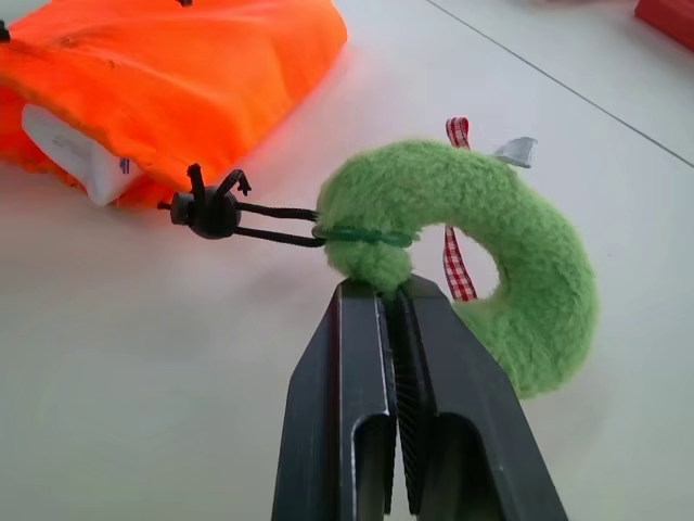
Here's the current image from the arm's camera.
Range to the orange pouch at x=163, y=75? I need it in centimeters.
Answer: 18.0 centimeters.
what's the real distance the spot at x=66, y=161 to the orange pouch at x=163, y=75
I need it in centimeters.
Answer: 5.3 centimeters.
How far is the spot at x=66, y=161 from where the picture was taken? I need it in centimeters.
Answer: 17.1 centimeters.
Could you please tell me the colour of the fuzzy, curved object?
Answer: Light green
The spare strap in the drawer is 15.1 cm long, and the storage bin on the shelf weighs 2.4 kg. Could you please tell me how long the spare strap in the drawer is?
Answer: The spare strap in the drawer is 15.1 cm long.
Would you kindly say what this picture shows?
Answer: A dark gripper is at a fuzzy green curved object with a black cord attached, above a pale surface with a bright orange fabric item nearby.
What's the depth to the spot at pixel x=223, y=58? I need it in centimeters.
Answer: 20.3 centimeters.
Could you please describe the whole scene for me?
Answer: A dark gripper reaches in from the bottom of the view towards a curved, fuzzy green object that has a black cord and a red and white checked ribbon. Bright orange fabric with something white poking out lies at the upper left. Everything is on a pale surface crossed by a thin dark line, and part of a red object shows in the top right corner.
